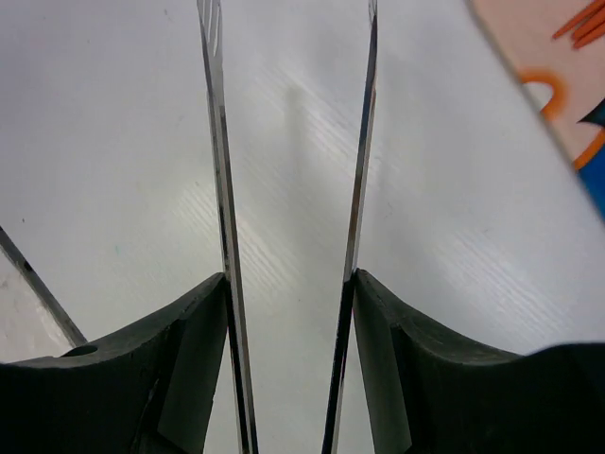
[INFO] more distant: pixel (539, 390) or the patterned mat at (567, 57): the patterned mat at (567, 57)
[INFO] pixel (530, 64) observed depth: 24 cm
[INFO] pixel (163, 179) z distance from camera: 29 cm
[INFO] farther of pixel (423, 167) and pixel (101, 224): pixel (101, 224)
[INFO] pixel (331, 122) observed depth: 27 cm
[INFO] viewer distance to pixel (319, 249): 26 cm
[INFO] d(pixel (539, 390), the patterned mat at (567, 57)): 27 cm
